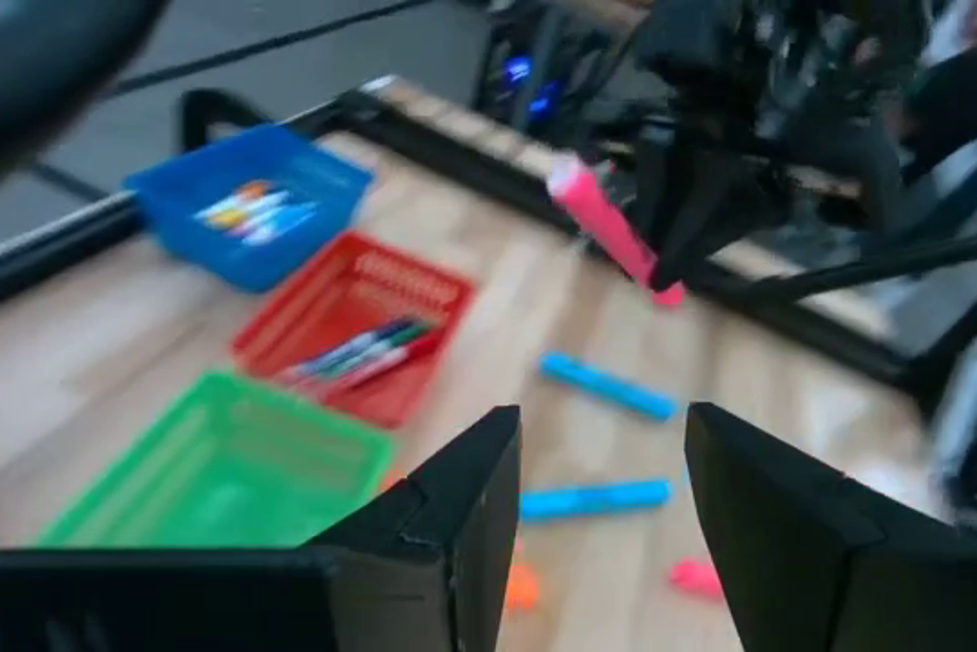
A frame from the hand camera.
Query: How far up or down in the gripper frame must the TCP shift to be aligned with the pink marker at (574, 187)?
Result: up by 0.031 m
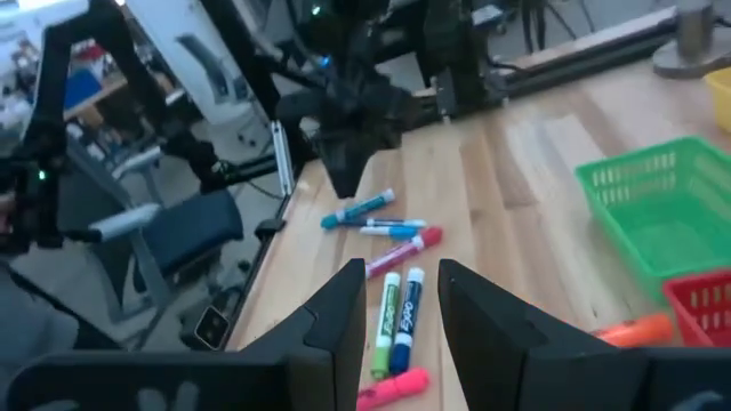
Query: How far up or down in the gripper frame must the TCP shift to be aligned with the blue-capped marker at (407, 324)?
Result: down by 0.181 m
